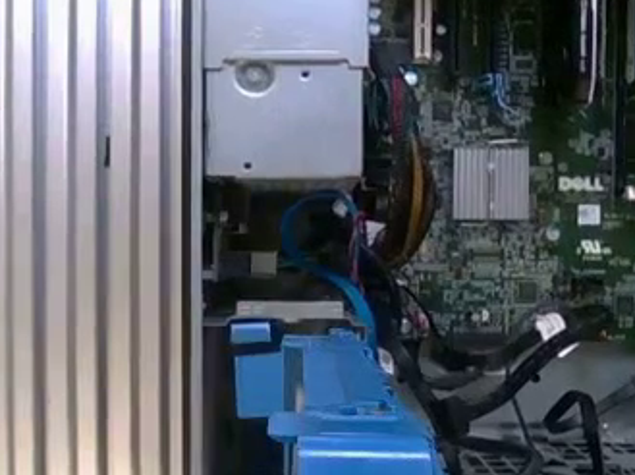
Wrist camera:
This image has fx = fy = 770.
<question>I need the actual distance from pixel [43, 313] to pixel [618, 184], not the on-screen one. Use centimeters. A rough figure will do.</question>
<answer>Measured point to point, pixel [43, 313] and pixel [618, 184] are 35 cm apart.</answer>
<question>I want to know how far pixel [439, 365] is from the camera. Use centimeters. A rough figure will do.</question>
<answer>Pixel [439, 365] has a depth from the camera of 45 cm.</answer>
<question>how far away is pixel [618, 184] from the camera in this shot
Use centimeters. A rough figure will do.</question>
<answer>Pixel [618, 184] is at a depth of 45 cm.</answer>
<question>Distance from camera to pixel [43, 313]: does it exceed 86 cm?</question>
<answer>No.</answer>
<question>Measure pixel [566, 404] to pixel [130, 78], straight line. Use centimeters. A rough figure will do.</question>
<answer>From pixel [566, 404] to pixel [130, 78] it is 32 cm.</answer>
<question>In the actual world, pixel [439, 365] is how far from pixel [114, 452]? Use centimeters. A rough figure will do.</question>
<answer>The distance separating pixel [439, 365] and pixel [114, 452] is roughly 21 cm.</answer>
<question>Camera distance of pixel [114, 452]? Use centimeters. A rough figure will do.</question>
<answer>The range from the camera to pixel [114, 452] is 47 cm.</answer>
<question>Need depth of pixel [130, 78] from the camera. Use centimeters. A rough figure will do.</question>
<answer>The distance from the camera to pixel [130, 78] comes out to 47 cm.</answer>
